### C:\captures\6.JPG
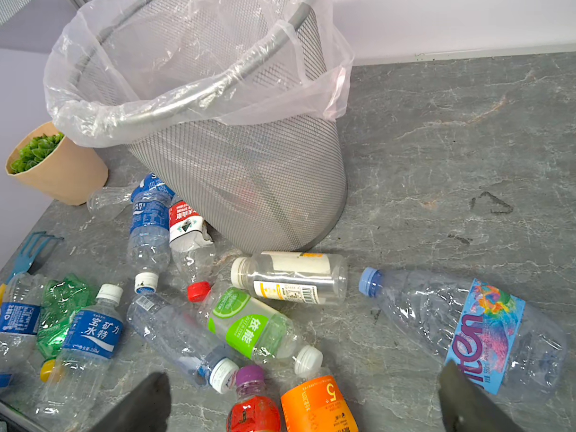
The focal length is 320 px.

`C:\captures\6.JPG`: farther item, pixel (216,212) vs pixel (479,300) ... pixel (216,212)
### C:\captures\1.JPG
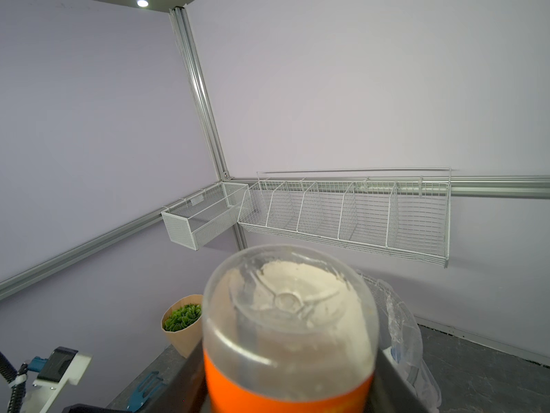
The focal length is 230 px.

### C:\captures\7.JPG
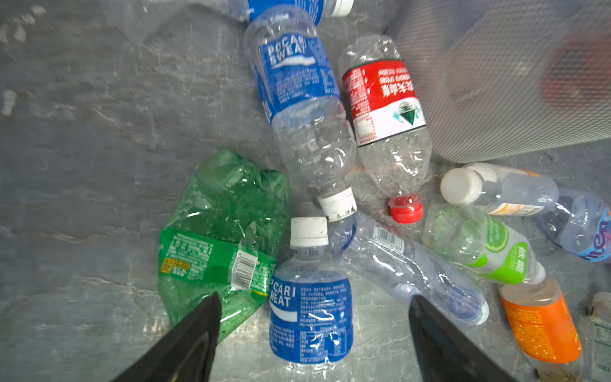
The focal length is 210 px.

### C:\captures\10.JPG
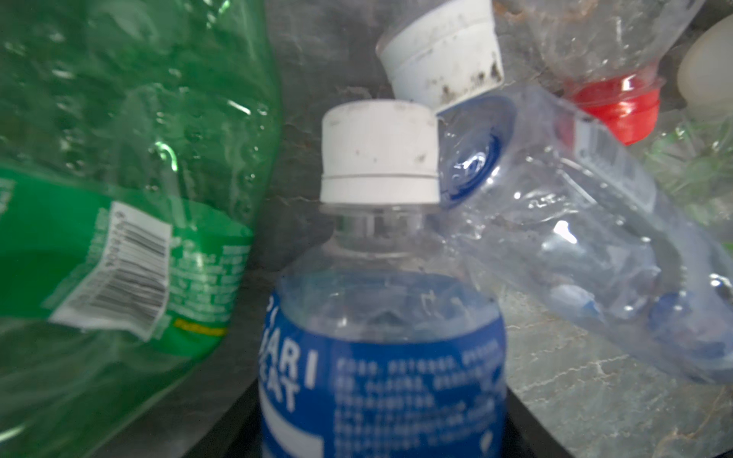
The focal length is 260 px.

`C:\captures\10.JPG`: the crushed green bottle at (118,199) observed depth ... 2.4 inches
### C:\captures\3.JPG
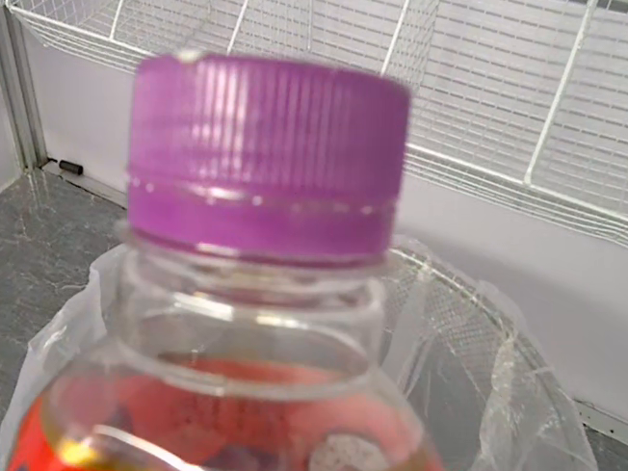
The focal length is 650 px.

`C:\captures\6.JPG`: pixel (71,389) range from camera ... 16.8 inches
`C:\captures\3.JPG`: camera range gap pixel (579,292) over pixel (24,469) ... 23.4 inches
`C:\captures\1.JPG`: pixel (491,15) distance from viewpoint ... 14.5 inches
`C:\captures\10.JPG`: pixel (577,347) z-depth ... 5.9 inches
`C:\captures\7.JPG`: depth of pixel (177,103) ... 7.3 inches
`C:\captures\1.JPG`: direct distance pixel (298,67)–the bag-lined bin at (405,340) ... 23.8 inches
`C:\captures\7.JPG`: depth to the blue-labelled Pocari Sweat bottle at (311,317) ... 5.6 inches
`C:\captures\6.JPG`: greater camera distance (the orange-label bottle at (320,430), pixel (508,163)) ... pixel (508,163)
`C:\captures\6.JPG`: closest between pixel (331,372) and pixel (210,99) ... pixel (210,99)
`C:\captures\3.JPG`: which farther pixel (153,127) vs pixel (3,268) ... pixel (3,268)
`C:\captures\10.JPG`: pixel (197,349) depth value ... 2.5 inches
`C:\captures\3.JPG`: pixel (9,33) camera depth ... 31.2 inches
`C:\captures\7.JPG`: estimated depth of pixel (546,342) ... 10.2 inches
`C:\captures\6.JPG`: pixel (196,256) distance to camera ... 18.3 inches
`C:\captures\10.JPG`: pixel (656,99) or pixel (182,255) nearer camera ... pixel (182,255)
